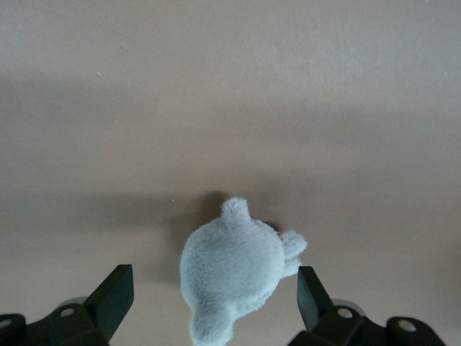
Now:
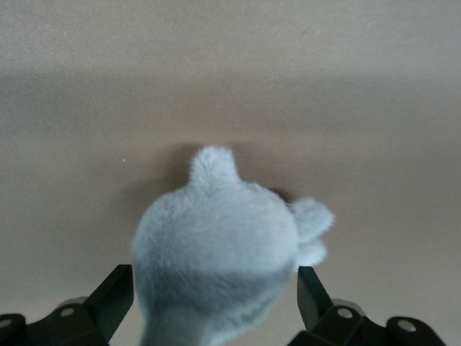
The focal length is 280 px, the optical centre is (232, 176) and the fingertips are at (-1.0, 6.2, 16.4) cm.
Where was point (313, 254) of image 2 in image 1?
[293, 267]
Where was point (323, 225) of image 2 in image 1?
[300, 248]
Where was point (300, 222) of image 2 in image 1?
[286, 246]
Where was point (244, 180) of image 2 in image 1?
[253, 218]
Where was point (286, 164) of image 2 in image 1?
[278, 206]
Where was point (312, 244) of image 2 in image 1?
[292, 260]
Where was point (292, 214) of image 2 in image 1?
[281, 240]
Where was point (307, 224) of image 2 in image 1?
[290, 247]
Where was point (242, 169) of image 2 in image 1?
[251, 210]
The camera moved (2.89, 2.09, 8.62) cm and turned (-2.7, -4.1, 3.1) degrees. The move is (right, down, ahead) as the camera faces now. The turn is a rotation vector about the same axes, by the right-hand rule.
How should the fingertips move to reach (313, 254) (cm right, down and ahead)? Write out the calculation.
In image 1: (293, 267)
Lens distortion: small
With the camera's turn undone = (293, 267) rotated by (2.7, 4.1, -3.1) degrees = (318, 250)
Parallax in x = 318 - 313 = 5 px, too small to triangulate
Depth ≈ 16.8 cm
Right of the camera = (x - centre x) · depth / focal length = (313 - 232) · 16.8 / 280 = 4.9 cm
Down from the camera = (y - centre y) · depth / focal length = (254 - 176) · 16.8 / 280 = 4.7 cm
Offset = (right, down, depth) - fingertips = (4.9, 4.7, 16.8) - (-1.0, 6.2, 16.4) = (5.9, -1.5, 0.4) cm
Between the fingers? no
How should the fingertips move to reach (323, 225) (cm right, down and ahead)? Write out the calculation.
In image 1: (300, 248)
Lens distortion: small
With the camera's turn undone = (300, 248) rotated by (2.7, 4.1, -3.1) degrees = (324, 231)
Parallax in y = 231 - 225 = 6 px, too small to triangulate
Depth ≈ 15.5 cm
Right of the camera = (x - centre x) · depth / focal length = (323 - 232) · 15.5 / 280 = 5.0 cm
Down from the camera = (y - centre y) · depth / focal length = (225 - 176) · 15.5 / 280 = 2.7 cm
Offset = (right, down, depth) - fingertips = (5.0, 2.7, 15.5) - (-1.0, 6.2, 16.4) = (6.0, -3.5, -0.9) cm
Between the fingers? no
